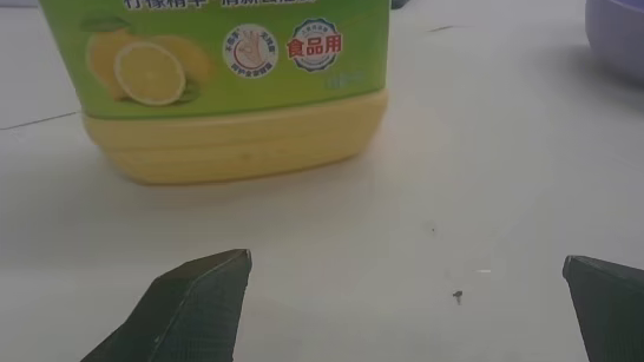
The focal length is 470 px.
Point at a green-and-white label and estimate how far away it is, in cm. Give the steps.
Pixel: (224, 30)
Endpoints: (56, 37), (387, 37)
Span in the image = 387 − 56 = 331 px
Real span ≈ 12.7 cm
Depth = focal length × real span / span in the image = 470 × 12.7 / 331 = 18.0 cm
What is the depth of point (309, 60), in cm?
19.3
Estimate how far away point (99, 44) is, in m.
0.172
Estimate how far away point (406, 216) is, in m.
0.209
